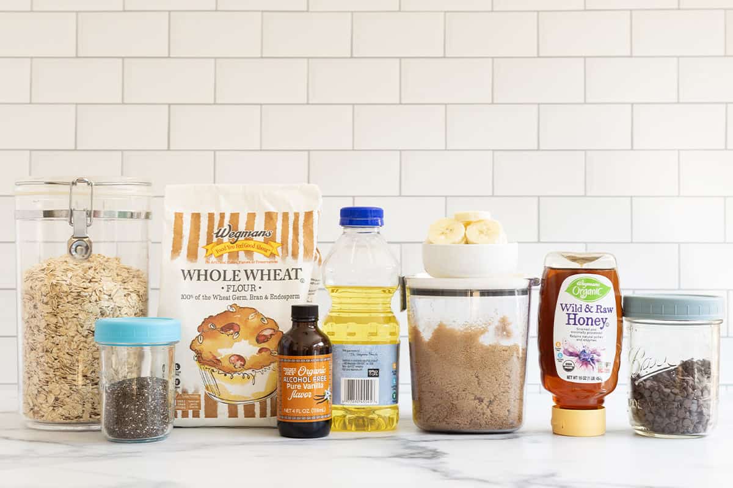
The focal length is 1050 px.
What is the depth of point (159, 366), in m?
0.930
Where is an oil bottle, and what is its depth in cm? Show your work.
Position in the image: (362, 323)
Opposite edges: (360, 207), (366, 429)
Apparent size = √((366 − 360)² + (429 − 207)²) = 222 px
True size ≈ 20.6 cm
Depth = focal length × true size / apparent size = 1050 × 20.6 / 222 = 97.4 cm
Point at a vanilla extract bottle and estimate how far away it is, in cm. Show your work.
Position in the image: (305, 377)
Opposite edges: (303, 437), (305, 305)
Apparent size = √((305 − 303)² + (437 − 305)²) = 132 px
True size ≈ 11.7 cm
Depth = focal length × true size / apparent size = 1050 × 11.7 / 132 = 93.1 cm
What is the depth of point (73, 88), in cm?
119.2
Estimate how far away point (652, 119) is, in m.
1.188
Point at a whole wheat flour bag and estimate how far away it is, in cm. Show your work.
Position in the image: (235, 292)
Opposite edges: (215, 424), (248, 186)
Apparent size = √((248 − 215)² + (424 − 186)²) = 240 px
True size ≈ 22.4 cm
Depth = focal length × true size / apparent size = 1050 × 22.4 / 240 = 98.0 cm
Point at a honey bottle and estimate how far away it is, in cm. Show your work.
Position in the image: (579, 338)
Opposite edges: (578, 435), (579, 252)
Apparent size = √((579 − 578)² + (435 − 252)²) = 183 px
True size ≈ 16.4 cm
Depth = focal length × true size / apparent size = 1050 × 16.4 / 183 = 94.1 cm
